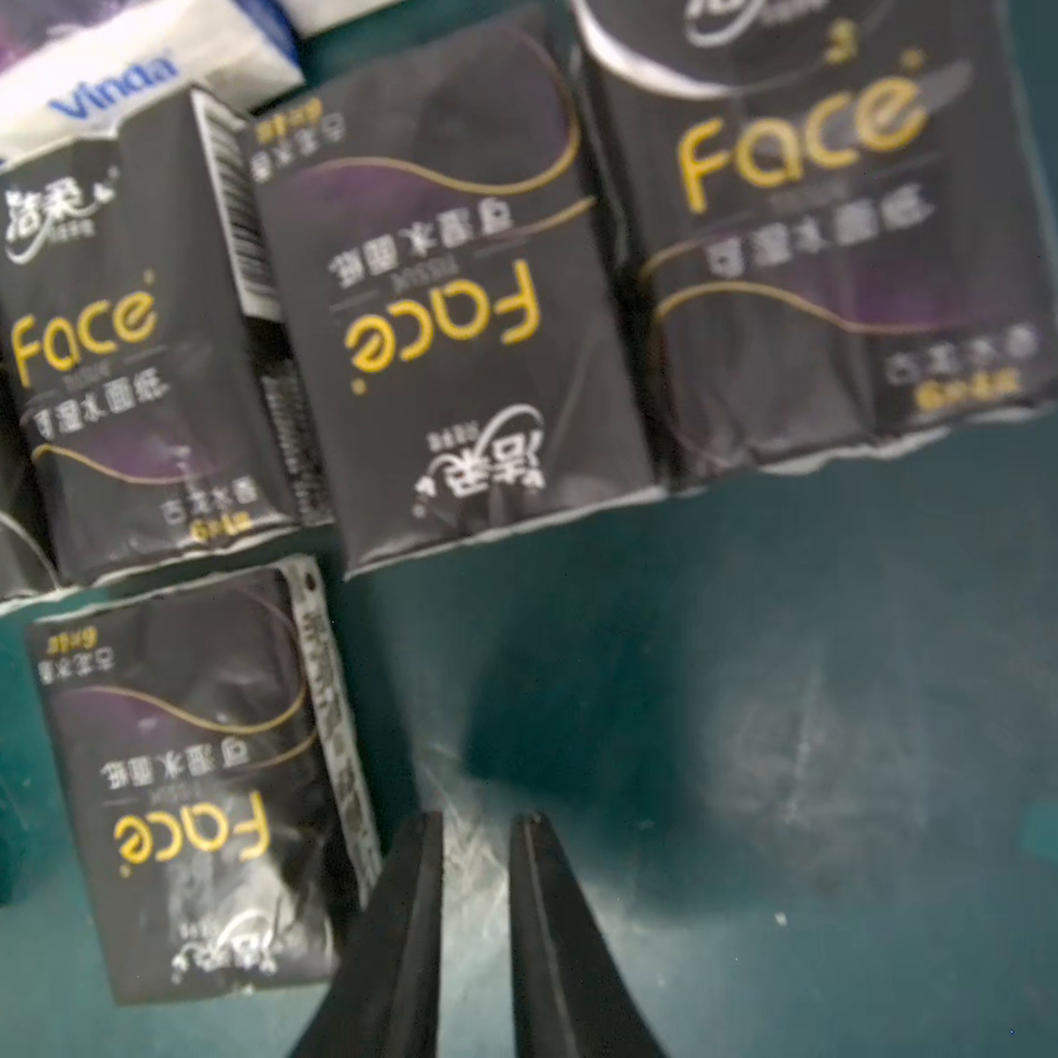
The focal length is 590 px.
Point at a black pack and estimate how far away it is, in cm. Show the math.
Pixel: (422, 189)
Edges: (290, 328), (600, 250)
Size in the image = sqrt((600 - 290)^2 + (328 - 250)^2) = 320 px
Real size ≈ 4.4 cm
Depth = focal length * real size / size in the image = 590 * 4.4 / 320 = 8.1 cm
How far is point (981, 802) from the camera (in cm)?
9.5
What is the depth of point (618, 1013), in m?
0.06
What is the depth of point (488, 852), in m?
0.11
